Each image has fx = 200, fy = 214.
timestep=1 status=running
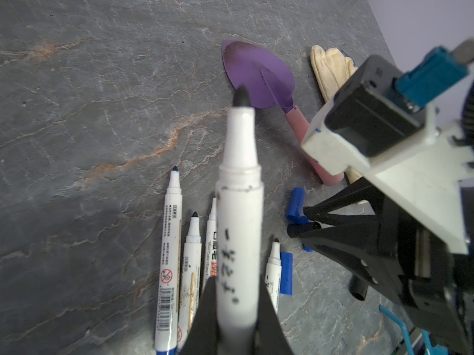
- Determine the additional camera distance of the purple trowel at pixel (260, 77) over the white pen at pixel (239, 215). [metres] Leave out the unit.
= 0.172
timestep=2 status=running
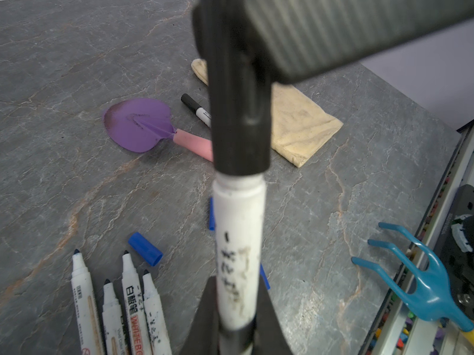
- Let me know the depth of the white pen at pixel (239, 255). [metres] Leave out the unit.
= 0.052
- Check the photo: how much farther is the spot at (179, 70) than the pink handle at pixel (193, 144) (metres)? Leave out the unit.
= 0.095
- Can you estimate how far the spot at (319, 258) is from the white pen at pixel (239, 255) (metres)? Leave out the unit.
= 0.213
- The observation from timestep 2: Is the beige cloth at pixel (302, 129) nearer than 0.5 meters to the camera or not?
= yes
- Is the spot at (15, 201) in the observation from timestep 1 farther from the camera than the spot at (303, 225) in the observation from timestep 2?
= no
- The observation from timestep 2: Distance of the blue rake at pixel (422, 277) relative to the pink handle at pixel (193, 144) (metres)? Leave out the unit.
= 0.284
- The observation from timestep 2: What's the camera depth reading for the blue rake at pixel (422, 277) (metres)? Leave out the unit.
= 0.220
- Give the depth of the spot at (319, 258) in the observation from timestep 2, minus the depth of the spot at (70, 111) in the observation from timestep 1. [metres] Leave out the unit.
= 0.083
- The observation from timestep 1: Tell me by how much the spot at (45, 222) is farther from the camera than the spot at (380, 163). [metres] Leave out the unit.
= 0.031
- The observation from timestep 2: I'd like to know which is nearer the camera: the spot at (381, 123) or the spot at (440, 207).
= spot at (440, 207)
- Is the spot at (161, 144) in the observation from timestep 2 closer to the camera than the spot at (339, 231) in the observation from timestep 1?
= no
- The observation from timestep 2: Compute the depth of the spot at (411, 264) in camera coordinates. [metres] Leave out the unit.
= 0.224
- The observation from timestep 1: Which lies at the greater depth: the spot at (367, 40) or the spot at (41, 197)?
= spot at (367, 40)
